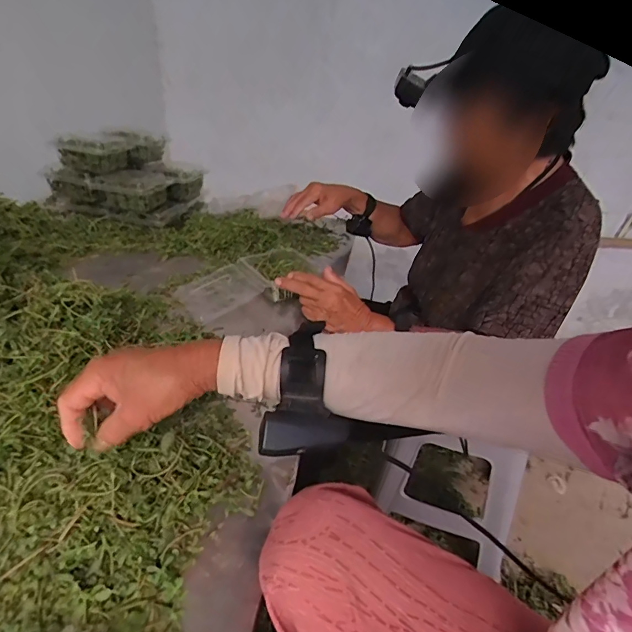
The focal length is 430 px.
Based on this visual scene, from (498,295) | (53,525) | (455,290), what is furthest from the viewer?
(455,290)

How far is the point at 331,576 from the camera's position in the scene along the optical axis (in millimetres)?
291

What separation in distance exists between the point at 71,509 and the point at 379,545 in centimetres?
26.4

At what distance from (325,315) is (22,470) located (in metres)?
0.412

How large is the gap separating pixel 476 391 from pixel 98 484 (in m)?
0.322

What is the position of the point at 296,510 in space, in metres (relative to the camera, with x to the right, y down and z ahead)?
(-0.015, 0.151, 0.331)

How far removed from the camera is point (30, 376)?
19.77 inches

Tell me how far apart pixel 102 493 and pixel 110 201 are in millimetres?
730

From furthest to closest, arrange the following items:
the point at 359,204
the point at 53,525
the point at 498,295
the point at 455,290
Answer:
1. the point at 359,204
2. the point at 455,290
3. the point at 498,295
4. the point at 53,525

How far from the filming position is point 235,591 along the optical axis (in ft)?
1.099

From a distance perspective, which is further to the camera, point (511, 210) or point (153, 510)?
point (511, 210)

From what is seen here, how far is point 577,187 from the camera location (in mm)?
654

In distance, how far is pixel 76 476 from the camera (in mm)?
391

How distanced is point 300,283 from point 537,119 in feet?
1.270

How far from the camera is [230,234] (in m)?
0.882

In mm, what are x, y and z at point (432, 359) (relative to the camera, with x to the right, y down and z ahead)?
(90, 34, 332)

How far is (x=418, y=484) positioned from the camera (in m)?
1.341

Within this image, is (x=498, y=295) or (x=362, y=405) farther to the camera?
(x=498, y=295)

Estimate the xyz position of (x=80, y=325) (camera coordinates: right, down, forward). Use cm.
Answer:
(-29.9, 1.2, 54.1)

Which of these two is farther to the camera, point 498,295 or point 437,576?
point 498,295

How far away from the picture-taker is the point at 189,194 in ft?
3.340

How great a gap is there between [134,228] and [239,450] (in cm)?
67.2

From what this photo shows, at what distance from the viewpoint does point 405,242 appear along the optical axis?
3.421 ft
